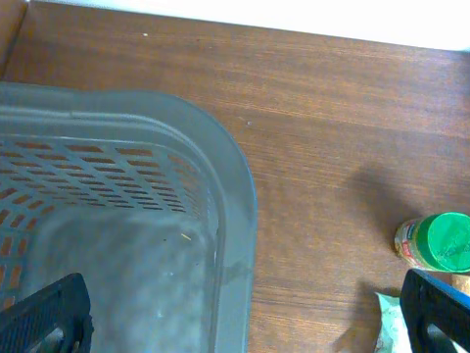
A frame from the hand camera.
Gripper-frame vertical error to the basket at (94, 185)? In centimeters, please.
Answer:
Down by 7.2 centimeters
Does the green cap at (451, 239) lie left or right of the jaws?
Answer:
Right
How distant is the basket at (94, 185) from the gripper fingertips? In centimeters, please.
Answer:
26.2 centimeters
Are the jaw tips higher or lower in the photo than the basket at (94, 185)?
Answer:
Lower
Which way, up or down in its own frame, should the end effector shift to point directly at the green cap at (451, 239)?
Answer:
Down
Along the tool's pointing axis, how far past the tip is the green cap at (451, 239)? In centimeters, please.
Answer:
21.7 centimeters
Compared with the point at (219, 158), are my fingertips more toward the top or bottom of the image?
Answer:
Bottom
